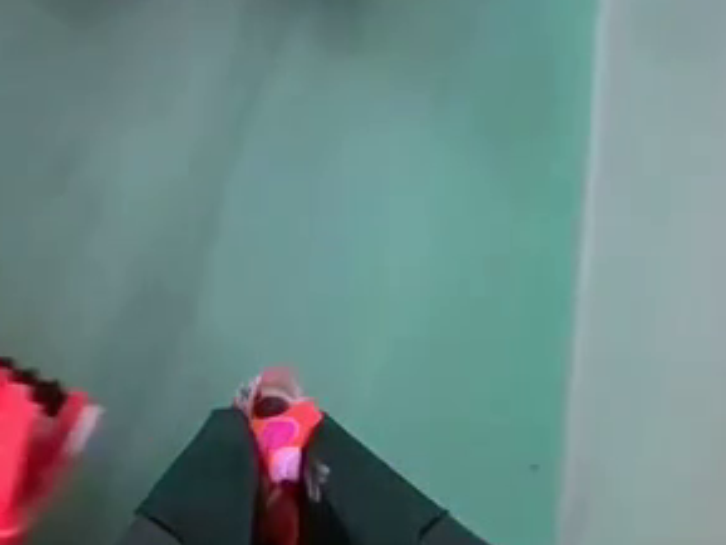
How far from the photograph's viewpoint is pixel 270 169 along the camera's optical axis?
0.424ft

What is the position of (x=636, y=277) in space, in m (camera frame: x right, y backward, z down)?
(0.049, -0.163, 0.001)

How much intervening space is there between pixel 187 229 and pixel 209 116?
0.060 ft

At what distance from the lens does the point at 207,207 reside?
0.12m

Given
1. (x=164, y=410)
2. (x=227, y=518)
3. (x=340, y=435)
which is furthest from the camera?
(x=164, y=410)

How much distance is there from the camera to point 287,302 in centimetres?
12.9

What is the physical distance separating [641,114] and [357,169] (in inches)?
2.43

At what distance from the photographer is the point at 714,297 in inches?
6.78

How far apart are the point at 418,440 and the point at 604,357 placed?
0.04 metres

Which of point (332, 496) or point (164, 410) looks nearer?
point (332, 496)

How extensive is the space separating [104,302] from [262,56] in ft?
0.15

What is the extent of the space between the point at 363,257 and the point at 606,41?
0.219ft

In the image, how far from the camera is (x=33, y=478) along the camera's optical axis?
0.286 feet

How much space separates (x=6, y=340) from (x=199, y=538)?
2.15 inches

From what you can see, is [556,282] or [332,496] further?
[556,282]

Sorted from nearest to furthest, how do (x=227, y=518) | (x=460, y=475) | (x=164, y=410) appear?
1. (x=227, y=518)
2. (x=164, y=410)
3. (x=460, y=475)

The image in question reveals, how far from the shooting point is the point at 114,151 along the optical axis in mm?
117

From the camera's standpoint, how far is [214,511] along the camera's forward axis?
2.88 inches

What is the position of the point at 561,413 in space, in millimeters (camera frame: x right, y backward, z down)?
(34, -152, 25)

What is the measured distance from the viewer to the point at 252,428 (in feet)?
0.32

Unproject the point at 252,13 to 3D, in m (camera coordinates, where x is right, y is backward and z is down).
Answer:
(-0.018, -0.130, -0.041)

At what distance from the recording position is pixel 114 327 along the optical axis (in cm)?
11.5

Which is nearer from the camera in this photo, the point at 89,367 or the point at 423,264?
the point at 89,367
